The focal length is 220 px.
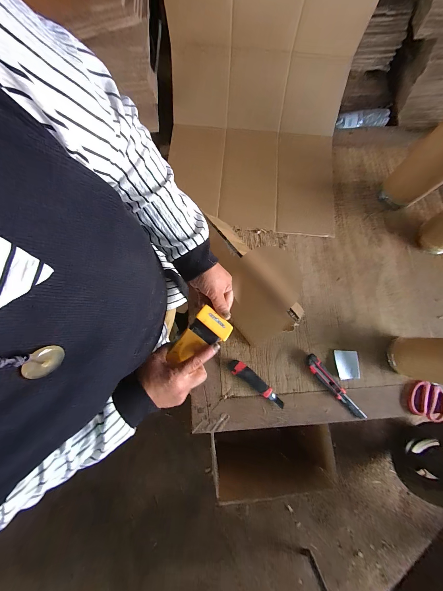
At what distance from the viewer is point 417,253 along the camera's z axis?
68.5 cm

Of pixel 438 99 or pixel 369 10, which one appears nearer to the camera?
pixel 369 10

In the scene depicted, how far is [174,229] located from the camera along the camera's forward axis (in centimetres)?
32.9

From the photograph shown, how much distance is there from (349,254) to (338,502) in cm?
120.5

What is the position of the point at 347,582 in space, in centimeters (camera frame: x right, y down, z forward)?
(56.1, 127.4, 97.1)

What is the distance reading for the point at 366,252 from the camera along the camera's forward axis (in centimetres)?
69.9

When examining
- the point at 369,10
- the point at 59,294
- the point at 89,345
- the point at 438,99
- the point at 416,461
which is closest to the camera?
the point at 59,294

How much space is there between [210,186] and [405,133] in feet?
2.399

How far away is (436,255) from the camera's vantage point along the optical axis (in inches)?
26.68

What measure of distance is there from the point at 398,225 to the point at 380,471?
1.203 metres

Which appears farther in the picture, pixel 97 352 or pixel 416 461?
pixel 416 461

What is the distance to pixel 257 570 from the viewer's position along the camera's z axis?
3.510ft

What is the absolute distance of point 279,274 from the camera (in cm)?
71.0

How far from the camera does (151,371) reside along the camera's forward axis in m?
0.348

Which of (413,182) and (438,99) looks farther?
(438,99)

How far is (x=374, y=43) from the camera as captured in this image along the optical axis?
24.95 inches

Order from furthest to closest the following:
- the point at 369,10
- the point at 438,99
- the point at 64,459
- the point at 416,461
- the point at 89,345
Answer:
the point at 416,461
the point at 438,99
the point at 369,10
the point at 64,459
the point at 89,345

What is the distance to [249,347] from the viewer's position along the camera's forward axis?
25.48 inches

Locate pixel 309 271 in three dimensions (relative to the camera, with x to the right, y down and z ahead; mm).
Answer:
(280, -76, 696)

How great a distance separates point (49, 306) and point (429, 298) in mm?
921

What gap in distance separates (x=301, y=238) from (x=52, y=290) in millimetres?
703

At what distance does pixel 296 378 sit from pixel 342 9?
992 millimetres

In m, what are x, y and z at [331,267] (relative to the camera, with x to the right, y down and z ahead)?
(0.352, -0.091, 0.701)
